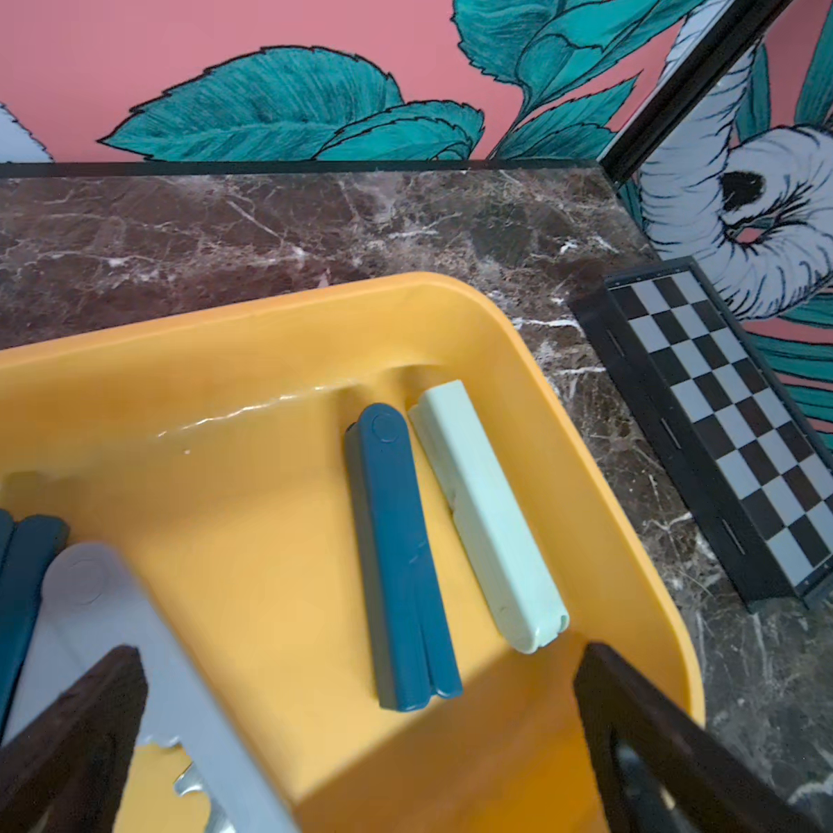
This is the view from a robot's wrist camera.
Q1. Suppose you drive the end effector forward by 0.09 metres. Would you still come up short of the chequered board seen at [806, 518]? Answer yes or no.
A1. yes

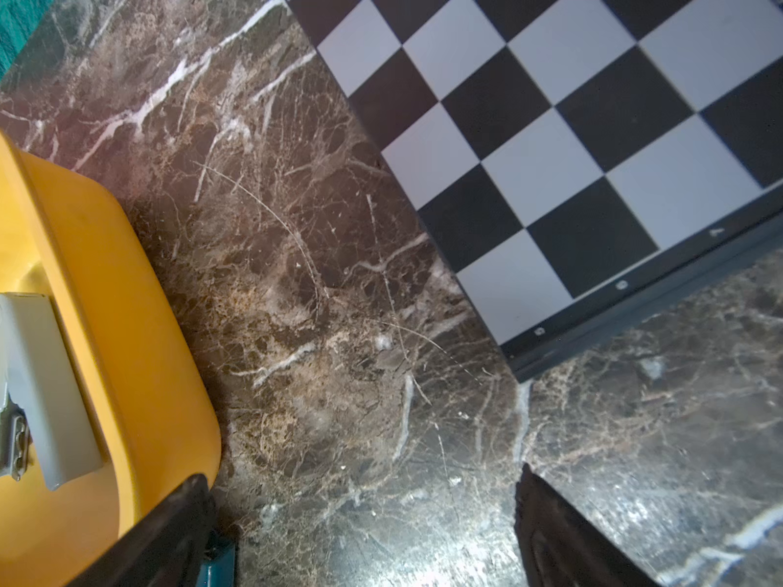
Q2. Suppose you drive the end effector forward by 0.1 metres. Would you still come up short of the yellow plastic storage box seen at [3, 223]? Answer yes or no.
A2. yes

